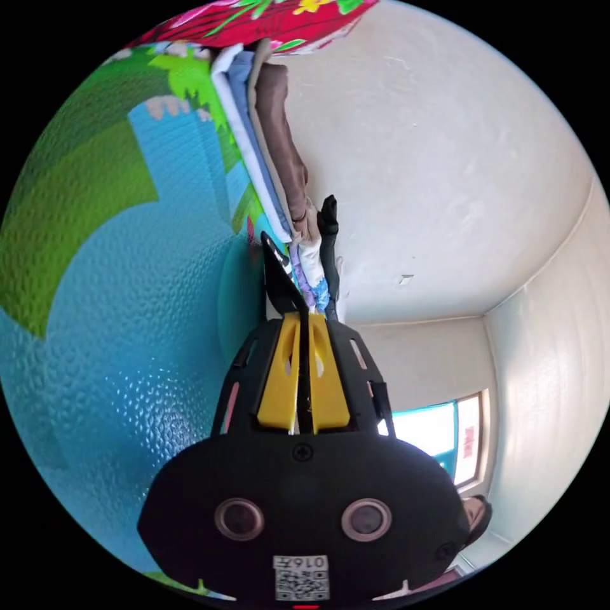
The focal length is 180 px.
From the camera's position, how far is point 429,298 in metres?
1.85

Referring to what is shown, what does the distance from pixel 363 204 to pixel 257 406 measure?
108.1cm

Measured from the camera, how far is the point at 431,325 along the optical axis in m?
2.53

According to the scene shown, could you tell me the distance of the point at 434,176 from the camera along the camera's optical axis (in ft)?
2.05

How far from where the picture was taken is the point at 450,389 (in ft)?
7.00

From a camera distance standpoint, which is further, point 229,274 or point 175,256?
point 229,274

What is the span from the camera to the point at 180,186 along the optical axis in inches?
4.50

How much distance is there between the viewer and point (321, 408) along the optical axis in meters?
0.07

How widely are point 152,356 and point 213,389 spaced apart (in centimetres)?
8.3

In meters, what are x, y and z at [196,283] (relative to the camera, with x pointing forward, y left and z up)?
(0.151, 0.105, 0.026)

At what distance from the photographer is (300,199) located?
0.38 m

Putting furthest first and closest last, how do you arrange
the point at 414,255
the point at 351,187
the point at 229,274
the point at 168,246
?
the point at 414,255 > the point at 351,187 > the point at 229,274 > the point at 168,246

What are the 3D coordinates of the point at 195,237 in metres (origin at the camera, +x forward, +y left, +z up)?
(0.148, 0.109, 0.071)

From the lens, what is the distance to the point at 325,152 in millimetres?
610

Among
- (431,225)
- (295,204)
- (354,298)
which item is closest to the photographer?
(295,204)

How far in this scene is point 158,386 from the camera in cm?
9.2

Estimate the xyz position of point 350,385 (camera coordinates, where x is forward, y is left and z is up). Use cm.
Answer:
(7.3, -1.9, -3.3)

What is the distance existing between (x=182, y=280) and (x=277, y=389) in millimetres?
126

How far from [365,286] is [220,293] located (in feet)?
5.43

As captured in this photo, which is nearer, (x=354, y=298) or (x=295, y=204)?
(x=295, y=204)

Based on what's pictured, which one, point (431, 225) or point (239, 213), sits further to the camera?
point (431, 225)

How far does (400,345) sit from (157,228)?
2.99 m

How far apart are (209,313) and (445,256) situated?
1.67 metres
